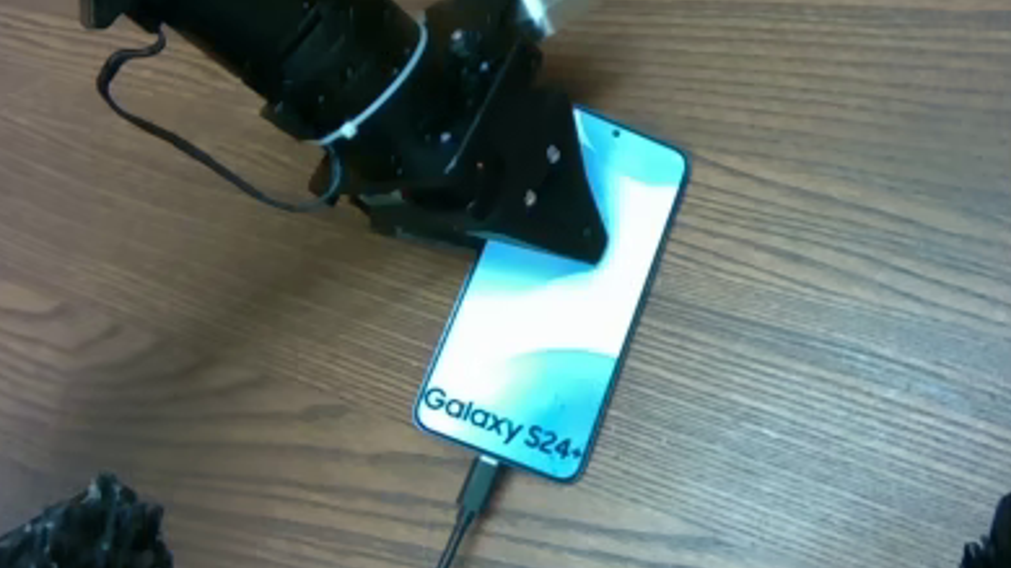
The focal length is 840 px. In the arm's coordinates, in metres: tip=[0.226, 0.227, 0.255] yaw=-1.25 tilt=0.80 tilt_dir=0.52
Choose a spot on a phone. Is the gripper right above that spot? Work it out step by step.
Phone: at (532, 346)
Going straight down, the gripper lands at: (715, 536)
Gap right in the image ≈ -0.075 m
Gap up in the image ≈ 0.079 m
Image right, in the arm's axes = (cos(yaw), sin(yaw)) = (cos(-1.25), sin(-1.25)) = (0.315, -0.949)
Image up, in the arm's axes = (-sin(yaw), cos(yaw)) = (0.949, 0.315)
Move = gap right * image right + gap up * image up = -0.075 * (0.315, -0.949) + 0.079 * (0.949, 0.315) = (0.051, 0.096) m
New position = tip + move = (0.226, 0.227) + (0.051, 0.096) = (0.277, 0.323) m
Length of the move = sqrt(0.051^2 + 0.096^2) = 0.109 m
Lined up (within 0.02 m)? 0.109 >= 0.02, so no
